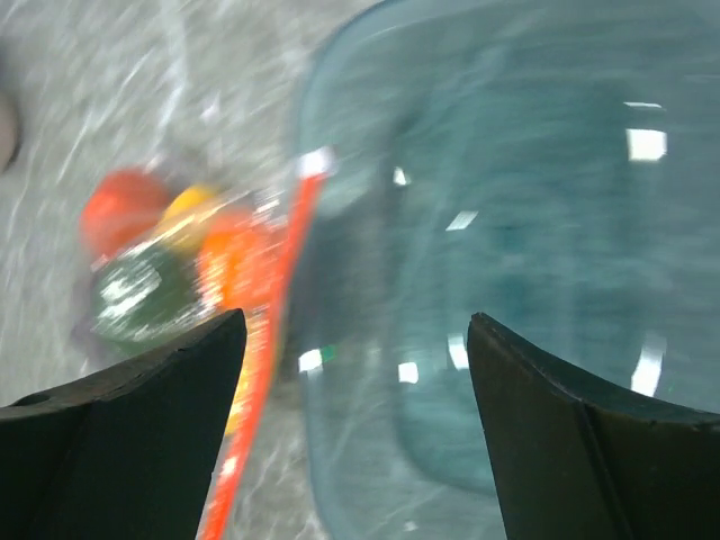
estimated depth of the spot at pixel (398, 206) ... 332 mm
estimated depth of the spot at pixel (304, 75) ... 346 mm
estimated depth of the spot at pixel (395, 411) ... 350 mm
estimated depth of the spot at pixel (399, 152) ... 328 mm
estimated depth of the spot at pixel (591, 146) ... 286 mm
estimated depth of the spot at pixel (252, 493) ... 406 mm
